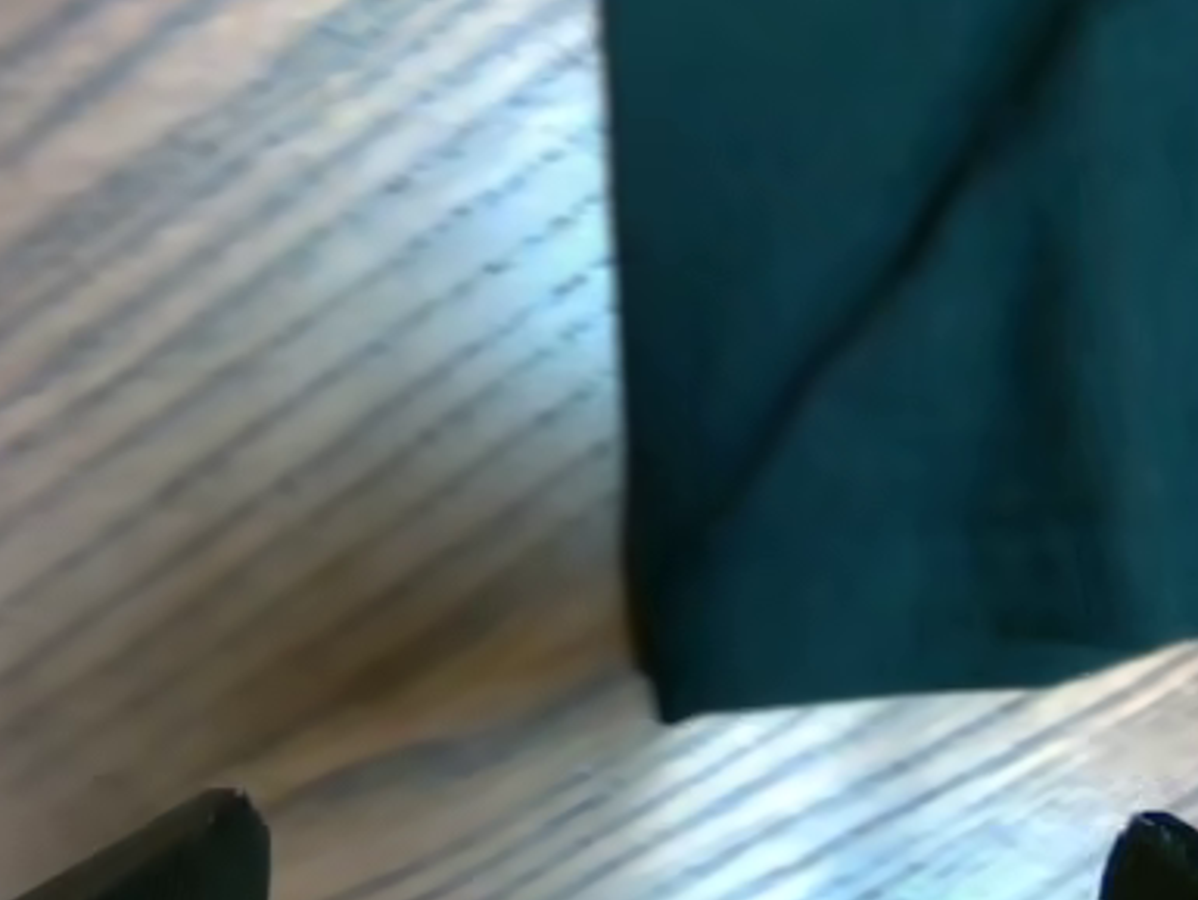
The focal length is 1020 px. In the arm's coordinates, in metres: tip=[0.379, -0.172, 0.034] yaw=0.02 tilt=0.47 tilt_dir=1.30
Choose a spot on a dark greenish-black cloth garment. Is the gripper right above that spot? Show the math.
Dark greenish-black cloth garment: at (1137, 219)
Where the gripper would land: (642, 738)
Error right in the image ≈ 0.069 m
Error up in the image ≈ 0.074 m
Image right, in the arm's axes = (cos(yaw), sin(yaw)) = (cos(0.02), sin(0.02)) = (1.000, 0.020)
Image up, in the arm's axes = (-sin(yaw), cos(yaw)) = (-0.020, 1.000)
Move = error right * image right + error up * image up = 0.069 * (1.000, 0.020) + 0.074 * (-0.020, 1.000) = (0.068, 0.075) m
New position = tip + move = (0.379, -0.172) + (0.068, 0.075) = (0.447, -0.097) m
Length of the move = sqrt(0.068^2 + 0.075^2) = 0.101 m
Lined up (within 0.02 m)? 0.101 >= 0.02, so no
